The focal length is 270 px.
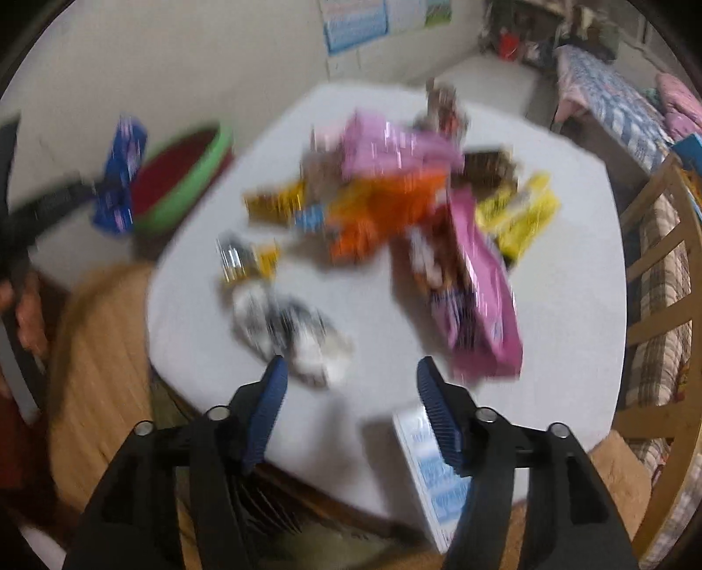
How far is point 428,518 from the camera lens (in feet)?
0.424

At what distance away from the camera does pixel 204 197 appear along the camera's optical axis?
1.004ft

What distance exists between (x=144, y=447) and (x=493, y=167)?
329mm

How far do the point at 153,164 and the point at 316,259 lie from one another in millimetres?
438

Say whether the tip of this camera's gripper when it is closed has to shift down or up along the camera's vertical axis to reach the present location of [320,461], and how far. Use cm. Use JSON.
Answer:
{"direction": "down", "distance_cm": 9.0}

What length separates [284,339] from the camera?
0.619 feet

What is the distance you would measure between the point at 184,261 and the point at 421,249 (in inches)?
10.10

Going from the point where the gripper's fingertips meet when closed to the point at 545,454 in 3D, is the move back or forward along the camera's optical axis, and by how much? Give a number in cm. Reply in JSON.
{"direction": "back", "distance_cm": 7.5}

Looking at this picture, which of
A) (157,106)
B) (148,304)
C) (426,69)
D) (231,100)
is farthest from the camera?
(426,69)

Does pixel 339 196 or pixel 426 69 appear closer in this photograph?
pixel 339 196

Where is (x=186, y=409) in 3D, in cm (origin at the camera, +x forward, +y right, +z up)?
(21.0, -16.2, -11.1)

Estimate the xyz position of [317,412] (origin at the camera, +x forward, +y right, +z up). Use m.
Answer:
(0.193, -0.026, -0.090)

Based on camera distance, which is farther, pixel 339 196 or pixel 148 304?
pixel 148 304

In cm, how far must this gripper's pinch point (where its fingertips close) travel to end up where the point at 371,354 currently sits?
7.8

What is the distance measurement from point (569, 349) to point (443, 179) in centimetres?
18.4

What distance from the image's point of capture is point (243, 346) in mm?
220

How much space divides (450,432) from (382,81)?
127.4 cm

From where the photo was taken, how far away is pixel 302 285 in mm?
236

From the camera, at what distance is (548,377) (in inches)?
6.89

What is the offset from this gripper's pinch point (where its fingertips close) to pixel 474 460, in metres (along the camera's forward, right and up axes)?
(-0.067, 0.035, -0.012)

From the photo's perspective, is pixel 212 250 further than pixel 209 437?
Yes

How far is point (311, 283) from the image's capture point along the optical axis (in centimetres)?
23.6

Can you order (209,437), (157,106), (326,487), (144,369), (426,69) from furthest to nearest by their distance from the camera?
(426,69), (157,106), (144,369), (326,487), (209,437)

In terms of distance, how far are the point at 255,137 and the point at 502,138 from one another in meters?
0.641

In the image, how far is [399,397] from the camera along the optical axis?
0.190 m

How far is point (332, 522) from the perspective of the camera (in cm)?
15.9

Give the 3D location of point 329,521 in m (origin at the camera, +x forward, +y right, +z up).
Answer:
(0.160, -0.018, -0.181)
